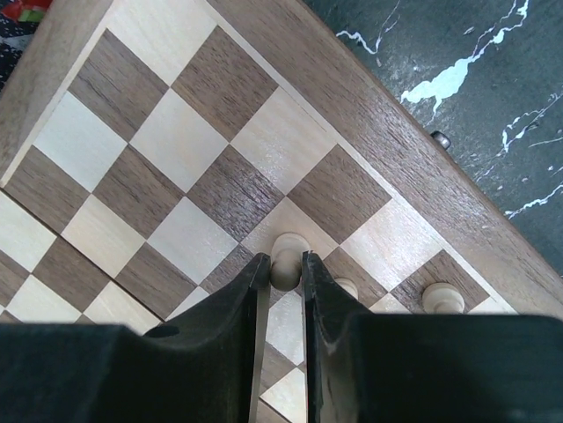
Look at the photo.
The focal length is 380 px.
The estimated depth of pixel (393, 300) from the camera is 6.4in.
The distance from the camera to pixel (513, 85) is 5.9in.
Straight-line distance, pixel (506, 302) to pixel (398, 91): 4.0in.
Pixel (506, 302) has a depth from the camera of 6.1in.
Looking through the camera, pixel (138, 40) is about 5.7in away.
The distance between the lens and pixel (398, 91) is 6.2in.
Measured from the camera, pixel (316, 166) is 5.9in away.
